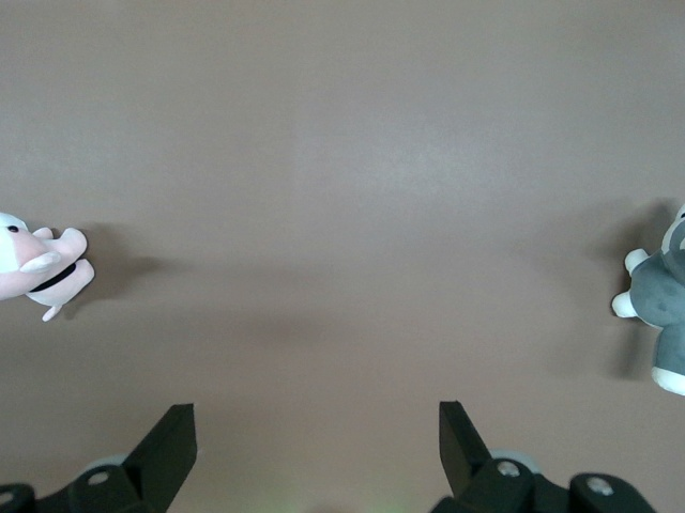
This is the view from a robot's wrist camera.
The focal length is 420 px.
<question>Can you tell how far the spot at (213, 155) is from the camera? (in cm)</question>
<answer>63.5 cm</answer>
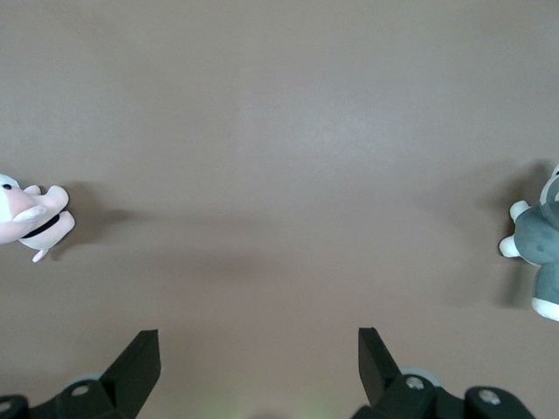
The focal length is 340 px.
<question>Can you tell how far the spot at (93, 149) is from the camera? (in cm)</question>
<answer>63.6 cm</answer>
